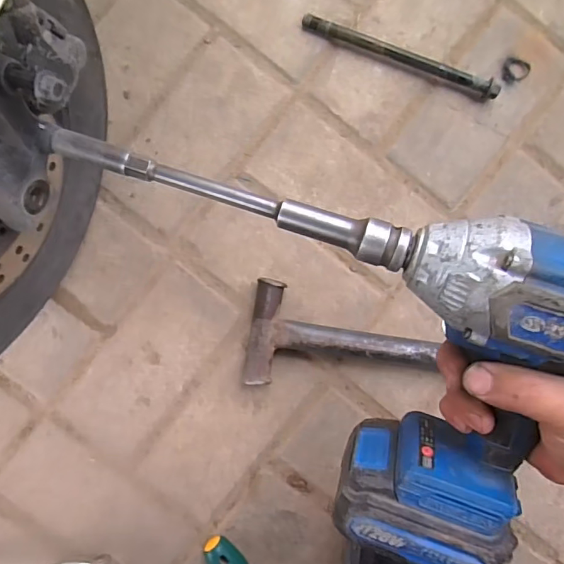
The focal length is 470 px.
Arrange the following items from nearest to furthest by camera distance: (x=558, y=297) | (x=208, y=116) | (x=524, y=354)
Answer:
(x=558, y=297) → (x=524, y=354) → (x=208, y=116)

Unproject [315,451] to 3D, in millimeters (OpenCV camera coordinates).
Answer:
(33, 167, 469)

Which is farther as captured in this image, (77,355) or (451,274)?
(77,355)

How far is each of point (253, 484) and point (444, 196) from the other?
13.45 inches

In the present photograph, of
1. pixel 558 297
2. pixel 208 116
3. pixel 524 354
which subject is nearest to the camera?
pixel 558 297

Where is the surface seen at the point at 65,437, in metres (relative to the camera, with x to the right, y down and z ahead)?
(-0.213, 0.152, 0.465)

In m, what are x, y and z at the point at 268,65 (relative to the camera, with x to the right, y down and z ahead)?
(-0.013, -0.212, 0.465)

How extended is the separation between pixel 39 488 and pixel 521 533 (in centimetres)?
48.1

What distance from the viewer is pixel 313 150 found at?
1.532 ft

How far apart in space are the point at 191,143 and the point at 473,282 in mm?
330

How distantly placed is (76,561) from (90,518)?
0.039m

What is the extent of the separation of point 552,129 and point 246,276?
1.101ft

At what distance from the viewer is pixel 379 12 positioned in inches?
18.34

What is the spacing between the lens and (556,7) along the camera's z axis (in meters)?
0.468

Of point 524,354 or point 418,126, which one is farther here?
point 418,126

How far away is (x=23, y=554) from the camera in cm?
45.9

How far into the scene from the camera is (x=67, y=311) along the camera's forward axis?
1.505 feet

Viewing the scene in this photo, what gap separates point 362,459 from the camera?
32.7cm

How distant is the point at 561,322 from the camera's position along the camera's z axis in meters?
0.213

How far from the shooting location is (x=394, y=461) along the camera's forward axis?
0.316m

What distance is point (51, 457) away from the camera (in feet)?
1.522

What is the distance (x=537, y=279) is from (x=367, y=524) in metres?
0.202

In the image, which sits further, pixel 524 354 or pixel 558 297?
pixel 524 354
